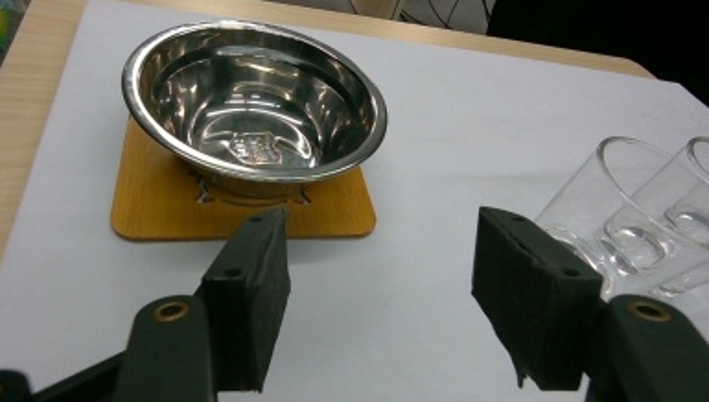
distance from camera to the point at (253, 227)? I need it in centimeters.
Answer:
9.1 centimeters
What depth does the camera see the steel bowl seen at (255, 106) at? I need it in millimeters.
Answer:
261 millimeters
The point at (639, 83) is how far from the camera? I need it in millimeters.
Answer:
529 millimeters
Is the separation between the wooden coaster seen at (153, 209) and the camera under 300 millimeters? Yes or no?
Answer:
yes
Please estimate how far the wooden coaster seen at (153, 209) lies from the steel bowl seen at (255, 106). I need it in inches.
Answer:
3.8 inches
